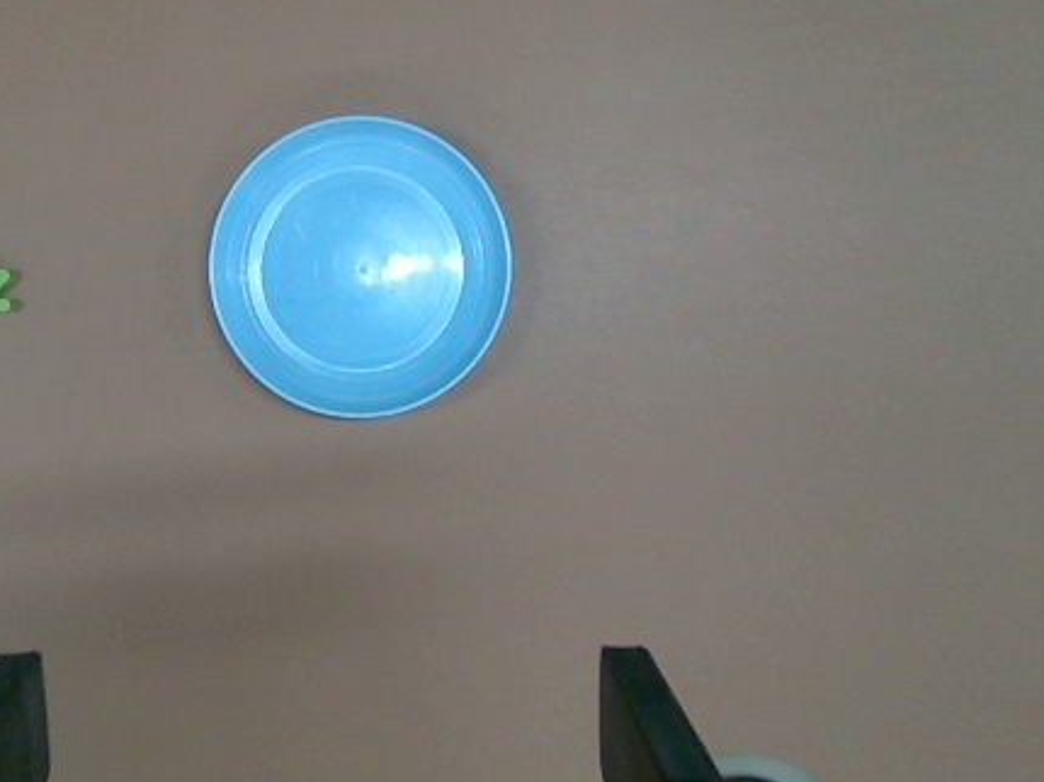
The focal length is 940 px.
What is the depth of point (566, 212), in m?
0.636
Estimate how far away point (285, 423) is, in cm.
63.8
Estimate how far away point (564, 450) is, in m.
0.631
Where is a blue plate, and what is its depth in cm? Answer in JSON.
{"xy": [360, 270], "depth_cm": 63.3}
